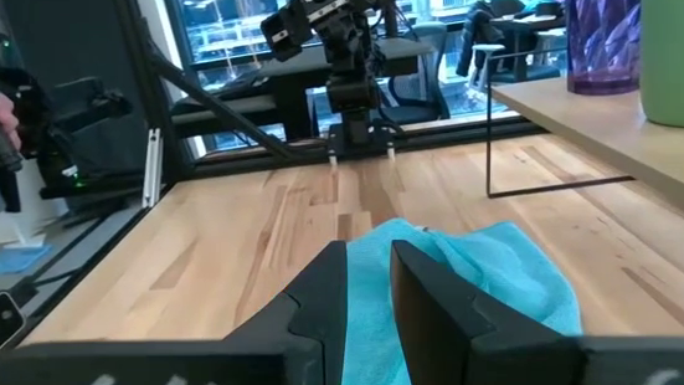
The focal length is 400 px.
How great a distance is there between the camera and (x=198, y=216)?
608 millimetres

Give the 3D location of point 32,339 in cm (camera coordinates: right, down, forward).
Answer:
(-30.4, 14.5, 38.7)

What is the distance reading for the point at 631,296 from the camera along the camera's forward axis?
339mm

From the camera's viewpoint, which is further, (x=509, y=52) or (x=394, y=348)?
(x=509, y=52)

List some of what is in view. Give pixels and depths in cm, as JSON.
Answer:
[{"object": "cloth", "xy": [368, 262], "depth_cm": 35.9}]

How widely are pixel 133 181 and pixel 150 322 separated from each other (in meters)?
0.47

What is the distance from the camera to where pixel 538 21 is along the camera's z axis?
7.116 ft

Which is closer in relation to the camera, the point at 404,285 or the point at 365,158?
the point at 404,285

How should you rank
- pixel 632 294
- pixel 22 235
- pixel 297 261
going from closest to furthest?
pixel 632 294, pixel 297 261, pixel 22 235

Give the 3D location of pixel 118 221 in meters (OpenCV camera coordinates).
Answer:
(-0.356, 0.046, 0.631)

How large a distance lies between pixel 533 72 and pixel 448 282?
11.322 ft

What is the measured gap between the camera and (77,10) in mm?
2655

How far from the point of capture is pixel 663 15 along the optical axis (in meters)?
0.26

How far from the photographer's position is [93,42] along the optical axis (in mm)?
2757

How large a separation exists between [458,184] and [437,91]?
224.3 cm

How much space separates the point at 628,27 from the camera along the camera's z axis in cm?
34.9

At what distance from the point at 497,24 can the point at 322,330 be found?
314.0 centimetres

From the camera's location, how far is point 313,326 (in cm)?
6.2
